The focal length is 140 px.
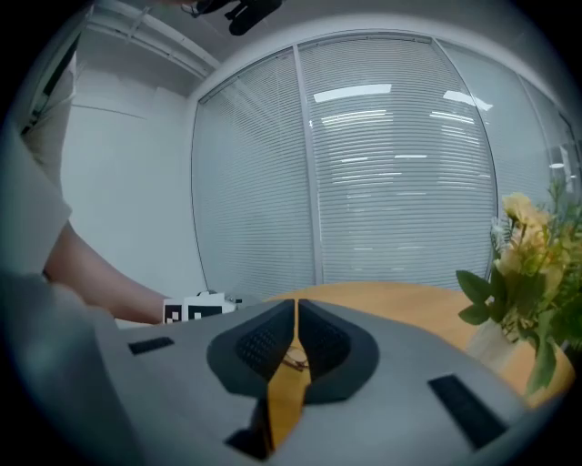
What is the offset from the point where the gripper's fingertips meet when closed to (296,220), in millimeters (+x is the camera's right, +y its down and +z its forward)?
(24, -113, 644)

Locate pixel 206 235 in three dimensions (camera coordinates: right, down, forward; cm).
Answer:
(-72.8, 3.1, 103.9)

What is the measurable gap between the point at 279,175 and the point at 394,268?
0.79 metres

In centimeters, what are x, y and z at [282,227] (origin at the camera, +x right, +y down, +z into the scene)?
(-6.6, -2.0, 78.7)

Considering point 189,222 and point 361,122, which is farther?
point 189,222

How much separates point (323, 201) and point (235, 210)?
579 millimetres

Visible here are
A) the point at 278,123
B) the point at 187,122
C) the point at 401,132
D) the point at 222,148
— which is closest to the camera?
the point at 401,132

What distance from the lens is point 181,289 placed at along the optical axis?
1.01 metres

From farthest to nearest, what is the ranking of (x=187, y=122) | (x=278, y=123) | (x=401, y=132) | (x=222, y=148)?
(x=187, y=122) → (x=222, y=148) → (x=278, y=123) → (x=401, y=132)

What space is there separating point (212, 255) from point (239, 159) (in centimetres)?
78.8

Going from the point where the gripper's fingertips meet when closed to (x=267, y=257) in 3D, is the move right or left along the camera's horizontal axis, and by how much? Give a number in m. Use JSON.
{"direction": "left", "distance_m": 0.158}

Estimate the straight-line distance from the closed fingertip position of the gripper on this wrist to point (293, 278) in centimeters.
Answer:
74.7

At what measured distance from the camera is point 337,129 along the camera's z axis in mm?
590

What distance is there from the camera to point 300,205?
28.74 inches

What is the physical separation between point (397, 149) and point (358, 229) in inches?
17.33

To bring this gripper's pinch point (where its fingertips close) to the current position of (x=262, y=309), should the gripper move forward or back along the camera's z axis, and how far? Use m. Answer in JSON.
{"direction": "back", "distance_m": 0.020}

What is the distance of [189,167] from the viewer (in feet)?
3.33

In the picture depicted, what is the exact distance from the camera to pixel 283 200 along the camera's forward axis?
2.492ft

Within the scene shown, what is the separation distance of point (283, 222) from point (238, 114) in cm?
86.6

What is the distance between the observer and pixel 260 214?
2.701 feet

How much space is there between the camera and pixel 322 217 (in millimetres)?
697

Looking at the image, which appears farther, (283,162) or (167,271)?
(167,271)

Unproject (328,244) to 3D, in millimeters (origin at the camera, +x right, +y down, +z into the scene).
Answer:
(184, 67, 706)

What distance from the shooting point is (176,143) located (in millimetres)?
969

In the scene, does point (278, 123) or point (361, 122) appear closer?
point (361, 122)

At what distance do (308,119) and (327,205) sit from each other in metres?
0.49

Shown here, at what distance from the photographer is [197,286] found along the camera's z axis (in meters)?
1.11
